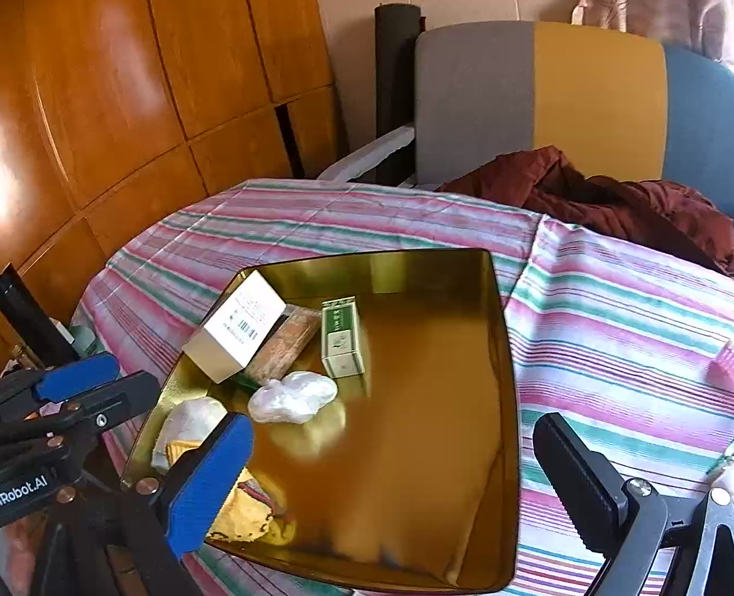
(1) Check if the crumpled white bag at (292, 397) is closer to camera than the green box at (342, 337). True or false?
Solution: True
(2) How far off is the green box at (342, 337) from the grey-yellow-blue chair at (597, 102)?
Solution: 883 mm
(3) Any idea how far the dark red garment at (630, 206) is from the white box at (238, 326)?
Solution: 577 mm
